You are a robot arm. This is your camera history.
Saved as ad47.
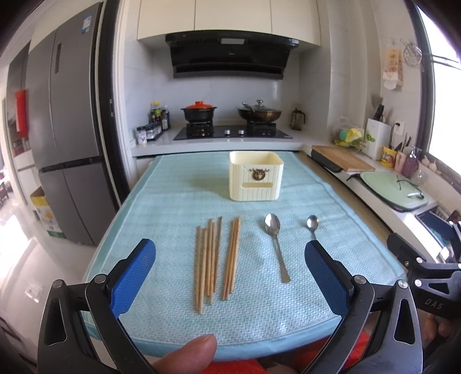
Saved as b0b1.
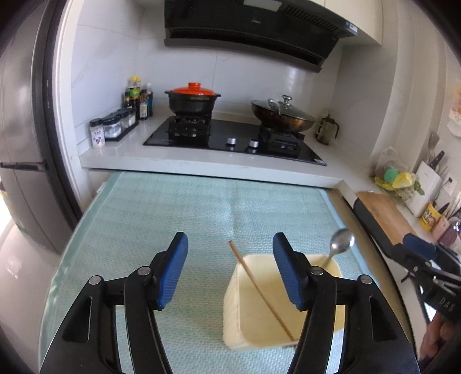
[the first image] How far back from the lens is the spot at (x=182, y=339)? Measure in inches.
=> 8.1 inches
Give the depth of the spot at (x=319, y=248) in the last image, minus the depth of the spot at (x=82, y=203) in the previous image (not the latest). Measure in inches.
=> -22.3 inches
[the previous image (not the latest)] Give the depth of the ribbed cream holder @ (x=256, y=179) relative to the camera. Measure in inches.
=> 20.4 inches
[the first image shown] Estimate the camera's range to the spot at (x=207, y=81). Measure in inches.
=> 48.8 inches
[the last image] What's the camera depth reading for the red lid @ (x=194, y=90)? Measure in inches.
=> 25.0 inches
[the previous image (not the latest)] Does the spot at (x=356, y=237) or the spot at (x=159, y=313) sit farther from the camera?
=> The spot at (x=356, y=237)
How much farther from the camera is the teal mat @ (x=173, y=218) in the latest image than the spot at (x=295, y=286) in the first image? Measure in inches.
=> 4.6 inches
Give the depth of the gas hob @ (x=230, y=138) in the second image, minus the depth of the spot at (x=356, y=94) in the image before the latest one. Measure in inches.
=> -7.4 inches
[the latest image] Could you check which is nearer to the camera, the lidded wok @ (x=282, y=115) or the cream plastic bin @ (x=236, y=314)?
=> The cream plastic bin
